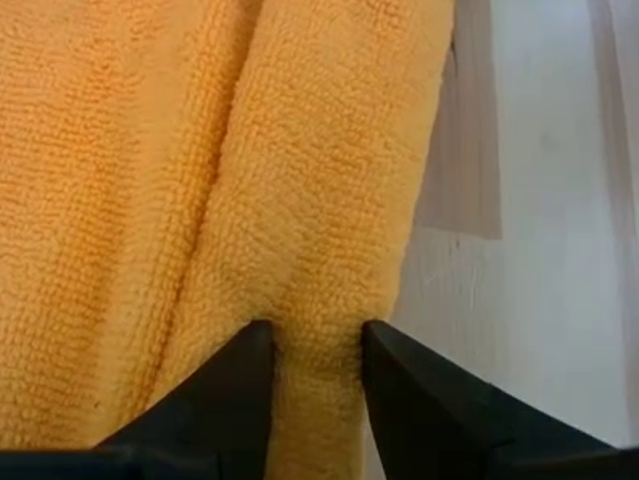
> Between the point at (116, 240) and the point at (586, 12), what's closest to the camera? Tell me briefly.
Looks like the point at (116, 240).
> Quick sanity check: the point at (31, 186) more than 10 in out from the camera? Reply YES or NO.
NO
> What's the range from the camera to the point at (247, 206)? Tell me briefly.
4.0 in.
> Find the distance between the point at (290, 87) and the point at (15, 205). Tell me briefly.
2.5 in
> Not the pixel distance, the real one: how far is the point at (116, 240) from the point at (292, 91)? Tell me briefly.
Around 1.9 in, point to point.
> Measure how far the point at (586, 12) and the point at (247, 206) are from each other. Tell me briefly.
My estimate is 4.9 in.
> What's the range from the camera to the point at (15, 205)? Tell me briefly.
Roughly 4.1 in.
